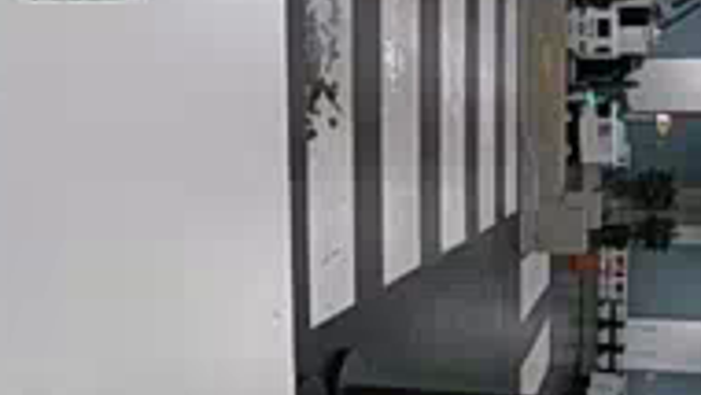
| pixel (260, 64) depth estimate (meters) | 0.70 |
| pixel (448, 323)-to-pixel (499, 241) depth gap (meters) | 1.40 |
| pixel (558, 42) depth (meters) | 7.52 |
| nearest to cam (pixel (134, 334)|pixel (359, 46)) | pixel (134, 334) |
| spatial distance pixel (226, 371) to pixel (558, 42) (meters) | 7.37 |
| pixel (226, 371) depth (from camera) (meters) | 0.65 |
| pixel (134, 334) distance from pixel (448, 323) (meters) | 4.00 |
